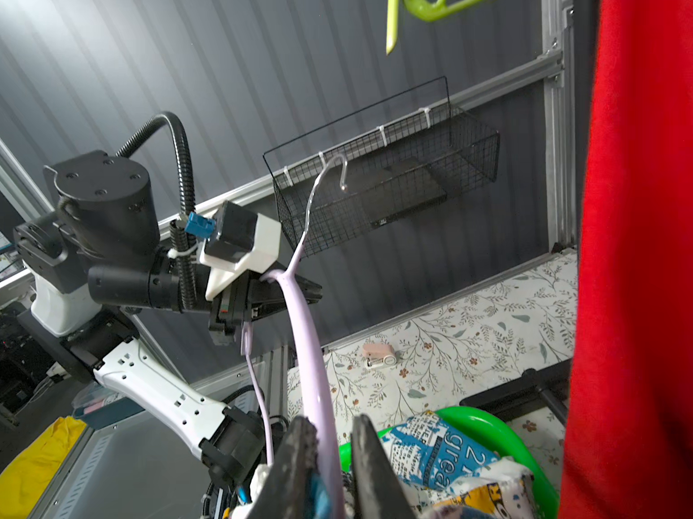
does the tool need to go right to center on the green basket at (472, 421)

Yes.

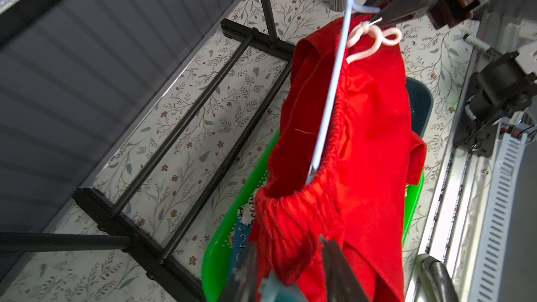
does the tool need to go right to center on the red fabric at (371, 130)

Yes.

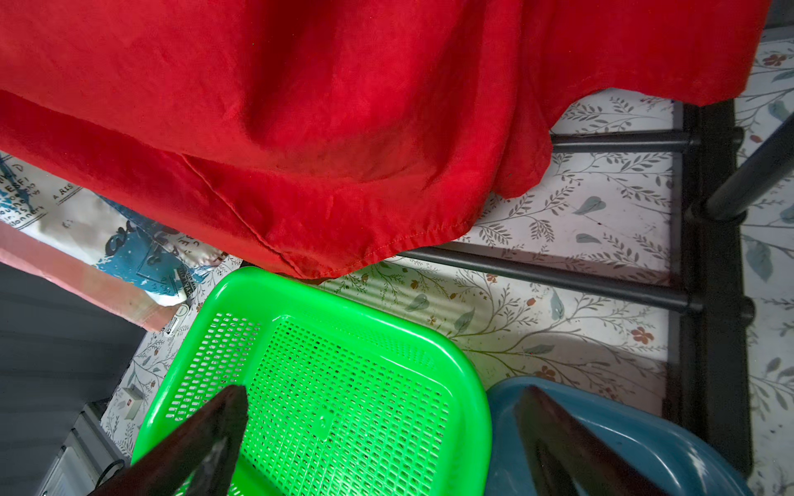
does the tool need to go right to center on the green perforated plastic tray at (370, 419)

No.

